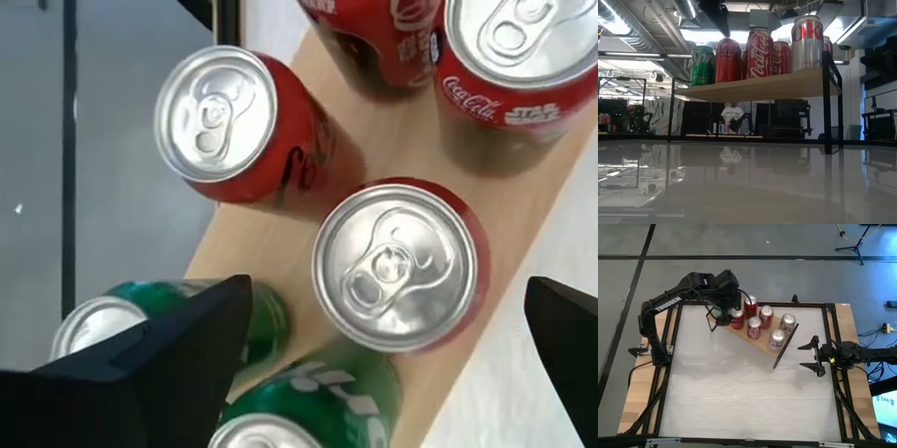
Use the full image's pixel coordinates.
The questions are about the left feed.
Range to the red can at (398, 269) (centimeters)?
12.7 centimeters

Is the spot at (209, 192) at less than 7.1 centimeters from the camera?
No

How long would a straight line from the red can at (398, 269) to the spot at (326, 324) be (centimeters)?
14.5 centimeters

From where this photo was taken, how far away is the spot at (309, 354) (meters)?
0.264 meters

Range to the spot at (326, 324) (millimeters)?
262 millimeters

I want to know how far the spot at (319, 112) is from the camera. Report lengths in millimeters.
178 millimeters

